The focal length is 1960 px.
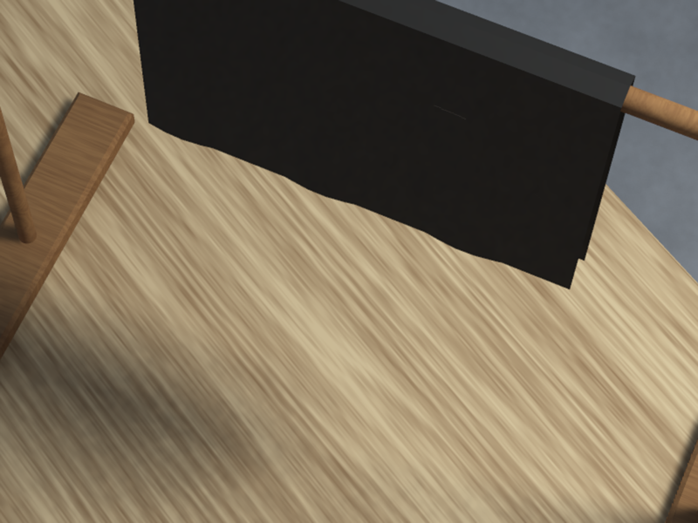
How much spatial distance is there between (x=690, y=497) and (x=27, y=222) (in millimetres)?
323

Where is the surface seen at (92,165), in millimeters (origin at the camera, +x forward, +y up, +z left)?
(931, 46, 122)

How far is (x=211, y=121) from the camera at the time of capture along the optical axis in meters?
0.713

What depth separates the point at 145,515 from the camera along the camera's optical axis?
868 millimetres

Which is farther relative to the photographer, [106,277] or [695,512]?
[106,277]

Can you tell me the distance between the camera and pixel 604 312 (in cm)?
91.5

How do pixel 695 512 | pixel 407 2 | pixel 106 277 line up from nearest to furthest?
1. pixel 407 2
2. pixel 695 512
3. pixel 106 277

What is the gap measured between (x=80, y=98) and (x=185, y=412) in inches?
6.60

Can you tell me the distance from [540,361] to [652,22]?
107.1 cm

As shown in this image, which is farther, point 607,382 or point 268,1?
point 607,382

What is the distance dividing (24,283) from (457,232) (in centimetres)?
27.6

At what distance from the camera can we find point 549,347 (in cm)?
90.7

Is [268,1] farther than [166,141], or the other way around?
[166,141]

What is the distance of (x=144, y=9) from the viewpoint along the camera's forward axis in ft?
2.182

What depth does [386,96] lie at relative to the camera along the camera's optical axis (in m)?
0.647

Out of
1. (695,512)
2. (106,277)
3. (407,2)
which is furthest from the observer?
(106,277)

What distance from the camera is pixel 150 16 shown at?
0.667 metres

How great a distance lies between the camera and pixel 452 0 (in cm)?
192.3

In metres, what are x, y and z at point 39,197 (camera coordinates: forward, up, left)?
(0.923, 0.030, 0.146)

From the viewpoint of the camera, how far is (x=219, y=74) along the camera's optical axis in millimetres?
681

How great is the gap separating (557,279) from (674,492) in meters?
0.210

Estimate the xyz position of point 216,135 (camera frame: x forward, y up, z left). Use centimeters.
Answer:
(72.0, 4.6, 4.9)

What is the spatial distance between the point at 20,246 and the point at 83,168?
4.9cm
